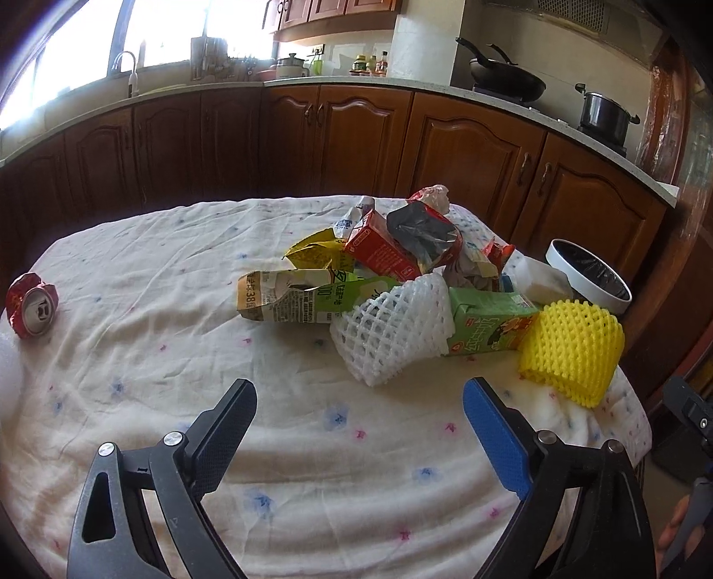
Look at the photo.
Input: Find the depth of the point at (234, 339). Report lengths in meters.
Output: 0.221
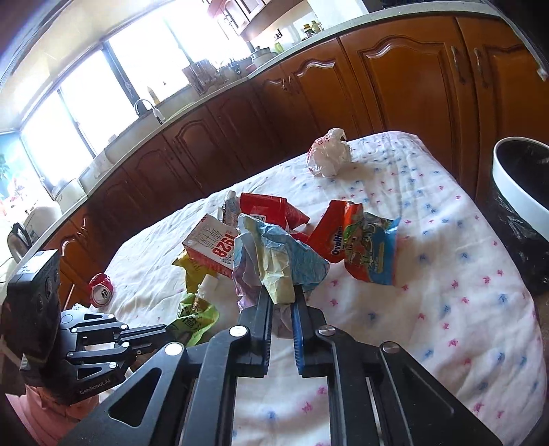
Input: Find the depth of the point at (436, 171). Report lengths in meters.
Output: 0.202
